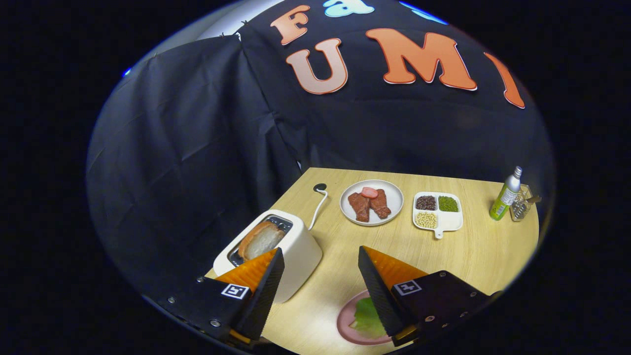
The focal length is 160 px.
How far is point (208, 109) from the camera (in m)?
0.617
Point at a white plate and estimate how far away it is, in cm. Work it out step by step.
Position in the image: (377, 184)
Opposite edges: (339, 202), (403, 202)
Size in pixels = 403 - 339 = 64 px
Physical size ~ 20.4 cm
Distance from the camera = focal length * physical size / size in pixels = 160 * 20.4 / 64 = 51.0 cm
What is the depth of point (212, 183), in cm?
73.9
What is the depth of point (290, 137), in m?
0.961
